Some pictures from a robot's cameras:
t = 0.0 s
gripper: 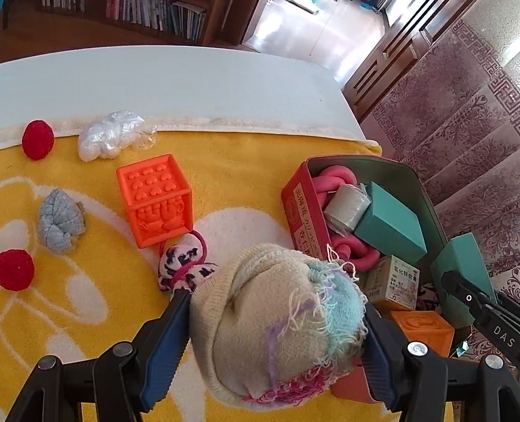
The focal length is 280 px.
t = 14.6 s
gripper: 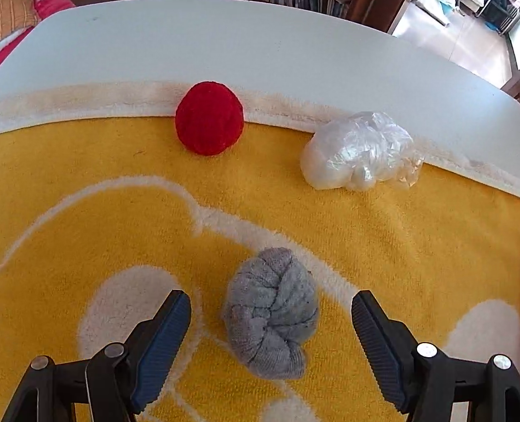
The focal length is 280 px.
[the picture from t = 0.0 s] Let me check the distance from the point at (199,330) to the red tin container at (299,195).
Somewhere around 19.5 cm.
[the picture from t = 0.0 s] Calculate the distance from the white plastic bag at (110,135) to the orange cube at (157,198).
Close to 10.8 cm.
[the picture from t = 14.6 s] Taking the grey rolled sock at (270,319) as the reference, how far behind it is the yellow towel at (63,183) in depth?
The gap is 4.3 cm.
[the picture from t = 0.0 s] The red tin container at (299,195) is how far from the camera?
The camera is 27.2 cm from the red tin container at (299,195).
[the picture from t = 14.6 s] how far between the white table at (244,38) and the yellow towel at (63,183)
About 20.0 cm.
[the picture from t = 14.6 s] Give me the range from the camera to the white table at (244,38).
Somewhere near 22.9 cm.
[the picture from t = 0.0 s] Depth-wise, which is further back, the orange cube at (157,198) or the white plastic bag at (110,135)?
The white plastic bag is further.
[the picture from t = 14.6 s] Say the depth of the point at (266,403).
Roughly 11.6 cm.
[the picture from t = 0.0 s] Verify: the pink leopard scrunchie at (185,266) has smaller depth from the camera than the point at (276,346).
no
